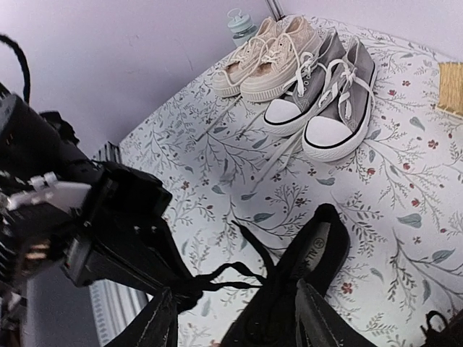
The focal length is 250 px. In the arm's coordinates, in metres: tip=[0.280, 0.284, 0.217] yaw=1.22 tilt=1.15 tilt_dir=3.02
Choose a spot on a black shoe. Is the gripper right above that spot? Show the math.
Black shoe: at (265, 309)
Going straight down, the gripper lands at: (319, 314)
Offset right in the picture ≈ -0.045 m
Offset up in the picture ≈ 0.010 m
Picture right, in the arm's axes = (cos(yaw), sin(yaw)) = (cos(1.22), sin(1.22)) = (0.344, 0.939)
Picture up, in the arm's axes = (-sin(yaw), cos(yaw)) = (-0.939, 0.344)
Move = offset right × picture right + offset up × picture up = -0.045 × (0.344, 0.939) + 0.010 × (-0.939, 0.344) = (-0.025, -0.039) m
New position = tip + move = (0.280, 0.284) + (-0.025, -0.039) = (0.255, 0.245) m
Length of the move = √((-0.025)² + (-0.039)²) = 0.046 m
Lined up (within 0.02 m)? 0.046 ≥ 0.02, so no
